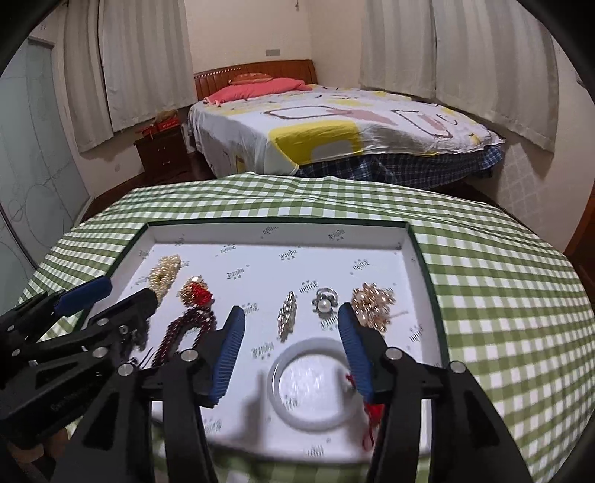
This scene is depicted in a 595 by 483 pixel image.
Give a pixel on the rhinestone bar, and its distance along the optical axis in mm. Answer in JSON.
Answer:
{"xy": [286, 316], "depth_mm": 190}

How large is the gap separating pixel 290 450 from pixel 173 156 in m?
2.223

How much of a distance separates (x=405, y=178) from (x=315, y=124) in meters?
0.353

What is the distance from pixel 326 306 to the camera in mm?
181

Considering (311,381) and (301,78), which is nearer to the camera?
(311,381)

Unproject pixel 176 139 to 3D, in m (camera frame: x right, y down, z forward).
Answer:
(-1.017, -1.037, 1.676)

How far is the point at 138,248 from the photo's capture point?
0.255m

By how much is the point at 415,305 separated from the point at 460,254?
0.113 metres

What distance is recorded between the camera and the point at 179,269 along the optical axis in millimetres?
244

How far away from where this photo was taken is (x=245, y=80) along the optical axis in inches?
63.05

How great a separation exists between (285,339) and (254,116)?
2.096 feet

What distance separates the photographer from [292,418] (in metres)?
0.125

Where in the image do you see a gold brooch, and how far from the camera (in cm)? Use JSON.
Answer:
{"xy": [374, 301], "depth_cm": 17.6}

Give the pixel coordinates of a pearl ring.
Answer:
[325, 301]

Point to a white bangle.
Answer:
[309, 386]

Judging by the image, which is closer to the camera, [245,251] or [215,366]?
[215,366]

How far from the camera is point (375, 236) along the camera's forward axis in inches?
9.07

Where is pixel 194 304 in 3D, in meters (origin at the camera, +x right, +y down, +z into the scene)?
(-0.091, 0.047, 0.202)

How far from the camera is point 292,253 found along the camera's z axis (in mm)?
245

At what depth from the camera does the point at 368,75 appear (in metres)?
1.416

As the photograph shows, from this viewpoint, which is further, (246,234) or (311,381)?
(246,234)
